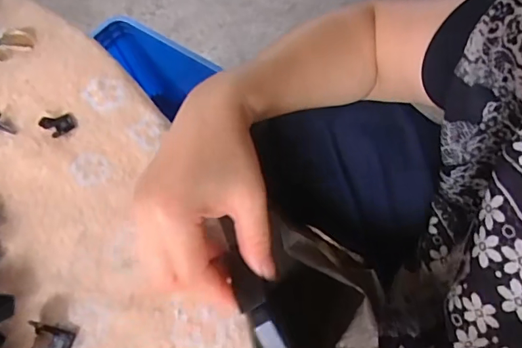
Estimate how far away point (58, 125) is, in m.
0.369
